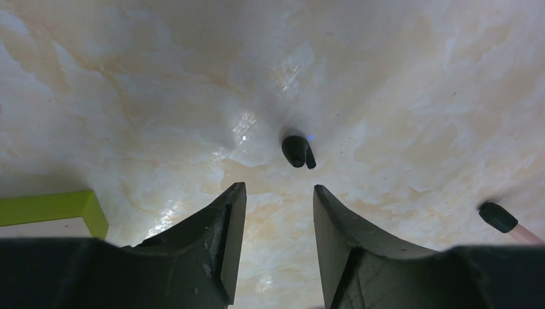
estimated depth of the surface at (195,120): 14.5 centimeters
estimated depth of the surface at (215,145): 15.7 centimeters
estimated depth of the surface at (207,115): 14.5 centimeters
estimated depth of the surface at (222,69): 13.3 centimeters
estimated depth of the surface at (67,79): 12.0 centimeters
estimated depth of the surface at (329,134): 17.1 centimeters
the surface at (159,20) depth estimate: 11.5 centimeters
